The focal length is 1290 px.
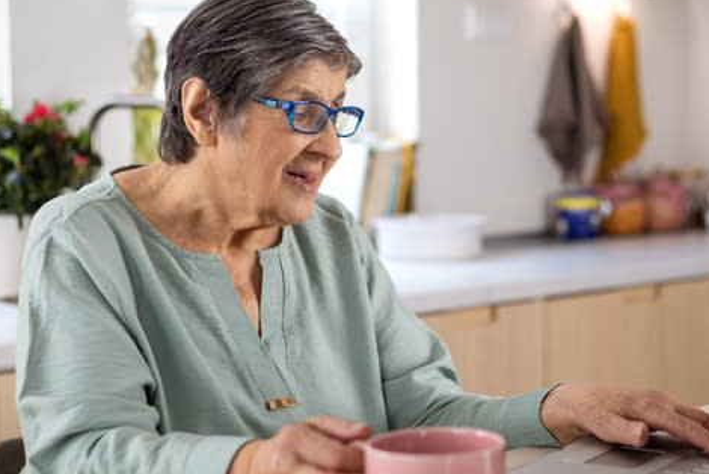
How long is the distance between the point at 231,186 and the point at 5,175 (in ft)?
3.99

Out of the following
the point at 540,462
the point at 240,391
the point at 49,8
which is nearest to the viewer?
the point at 540,462

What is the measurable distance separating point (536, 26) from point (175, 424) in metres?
2.60

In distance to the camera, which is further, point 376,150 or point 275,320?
point 376,150

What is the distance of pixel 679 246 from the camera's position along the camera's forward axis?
3.53 m

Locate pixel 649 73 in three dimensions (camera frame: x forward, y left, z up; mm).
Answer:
(4045, -933, 518)

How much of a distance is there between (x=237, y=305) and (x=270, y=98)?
0.77 feet

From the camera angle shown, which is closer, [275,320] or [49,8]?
[275,320]

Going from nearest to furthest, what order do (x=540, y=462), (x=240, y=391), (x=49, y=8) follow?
(x=540, y=462)
(x=240, y=391)
(x=49, y=8)

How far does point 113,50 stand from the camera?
291 centimetres

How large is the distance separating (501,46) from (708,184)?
0.93m

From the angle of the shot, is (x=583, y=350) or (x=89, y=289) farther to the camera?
(x=583, y=350)

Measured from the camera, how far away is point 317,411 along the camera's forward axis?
1465 mm

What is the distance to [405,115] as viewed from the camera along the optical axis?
11.5ft

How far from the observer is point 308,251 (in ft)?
5.22

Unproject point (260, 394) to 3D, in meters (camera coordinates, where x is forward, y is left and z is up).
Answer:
(1.42, 0.10, -0.17)

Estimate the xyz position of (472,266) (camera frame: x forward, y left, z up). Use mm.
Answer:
(3109, -286, -71)

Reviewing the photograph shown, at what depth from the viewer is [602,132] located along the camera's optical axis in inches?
152

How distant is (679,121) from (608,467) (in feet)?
10.6

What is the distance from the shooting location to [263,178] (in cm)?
147

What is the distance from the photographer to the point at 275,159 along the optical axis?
4.81 feet

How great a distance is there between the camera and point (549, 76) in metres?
3.80

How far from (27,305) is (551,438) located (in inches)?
21.3
